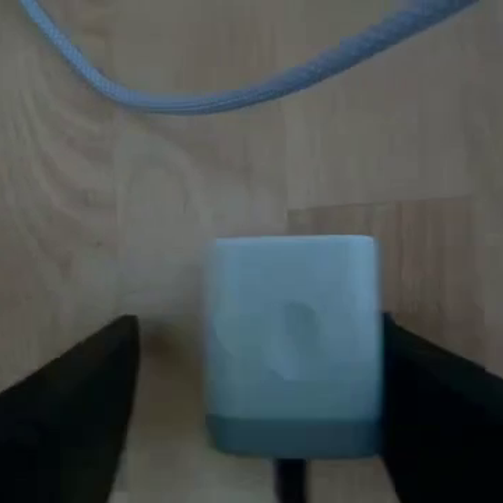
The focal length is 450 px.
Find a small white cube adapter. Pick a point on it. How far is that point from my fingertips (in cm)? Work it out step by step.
Where the fingertips would meet: at (242, 330), depth ≈ 10.9 cm
Small white cube adapter: at (292, 343), depth ≈ 8.3 cm
Ahead = object depth − fingertip depth = 8.3 − 10.9 = -2.6 cm
Right of the fingertips ≈ 0.7 cm
Down from the fingertips ≈ -0.2 cm
Distance = √(ahead² + right² + down²) = √((-2.6)² + 0.7² + (-0.2)²) = 2.7 cm
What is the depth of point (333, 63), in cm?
11.1
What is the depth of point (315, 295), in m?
0.083
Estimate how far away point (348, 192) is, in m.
0.109
